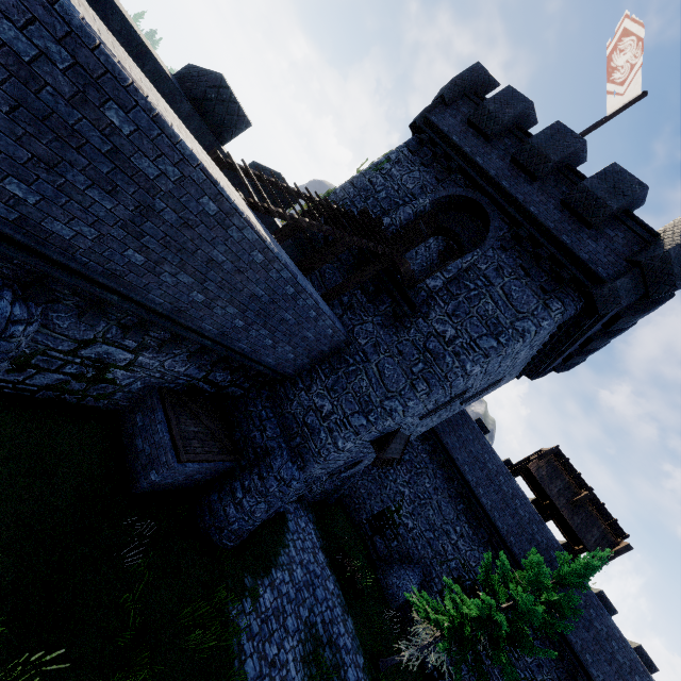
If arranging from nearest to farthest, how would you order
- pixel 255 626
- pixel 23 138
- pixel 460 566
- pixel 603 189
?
pixel 23 138
pixel 255 626
pixel 603 189
pixel 460 566

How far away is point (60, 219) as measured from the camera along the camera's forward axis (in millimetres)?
4605

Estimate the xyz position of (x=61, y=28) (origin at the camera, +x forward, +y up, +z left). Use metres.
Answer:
(3.26, 2.99, 2.68)

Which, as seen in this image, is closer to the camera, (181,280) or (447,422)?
(181,280)

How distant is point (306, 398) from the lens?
12.3 metres

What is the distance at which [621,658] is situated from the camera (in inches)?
688

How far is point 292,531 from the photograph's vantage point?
48.8ft

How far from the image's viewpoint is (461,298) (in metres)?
11.8

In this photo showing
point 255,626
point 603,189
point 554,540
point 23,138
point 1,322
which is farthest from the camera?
point 554,540

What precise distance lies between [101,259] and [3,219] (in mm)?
1190

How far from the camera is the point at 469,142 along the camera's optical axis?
13.2m

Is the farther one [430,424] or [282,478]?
[430,424]

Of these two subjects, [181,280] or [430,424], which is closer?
[181,280]

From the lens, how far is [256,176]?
812 cm

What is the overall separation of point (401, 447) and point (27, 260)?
617 inches

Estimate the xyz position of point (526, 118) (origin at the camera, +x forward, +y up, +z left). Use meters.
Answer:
(12.79, 8.33, -6.97)

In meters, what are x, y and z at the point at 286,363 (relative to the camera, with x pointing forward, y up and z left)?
(11.38, -0.76, 1.80)

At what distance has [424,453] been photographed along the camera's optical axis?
23.7 m

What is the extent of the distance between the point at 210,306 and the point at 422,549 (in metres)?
21.9

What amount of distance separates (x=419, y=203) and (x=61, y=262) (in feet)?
38.5

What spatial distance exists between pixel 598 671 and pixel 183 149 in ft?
92.5

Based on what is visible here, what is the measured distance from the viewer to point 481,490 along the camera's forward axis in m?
21.6

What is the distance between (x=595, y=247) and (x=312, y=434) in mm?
10898
